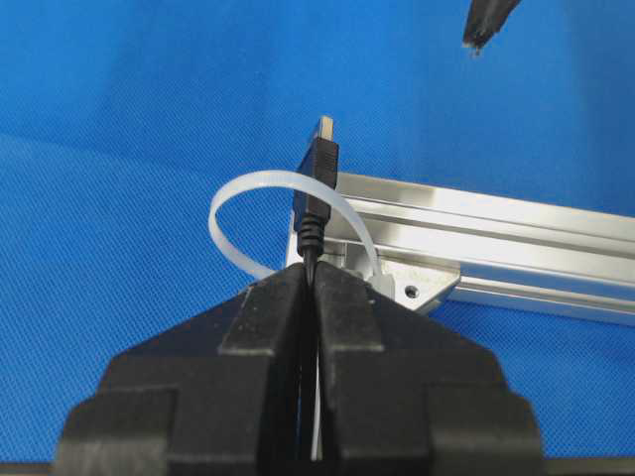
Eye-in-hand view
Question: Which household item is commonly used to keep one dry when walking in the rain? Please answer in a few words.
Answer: An umbrella

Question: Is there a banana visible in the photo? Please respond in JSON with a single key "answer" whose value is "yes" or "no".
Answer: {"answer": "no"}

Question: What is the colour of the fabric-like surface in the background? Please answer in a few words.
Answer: It is blue.

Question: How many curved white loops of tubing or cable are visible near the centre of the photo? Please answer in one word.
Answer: One

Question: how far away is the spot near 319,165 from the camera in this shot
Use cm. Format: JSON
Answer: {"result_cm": 16.8}

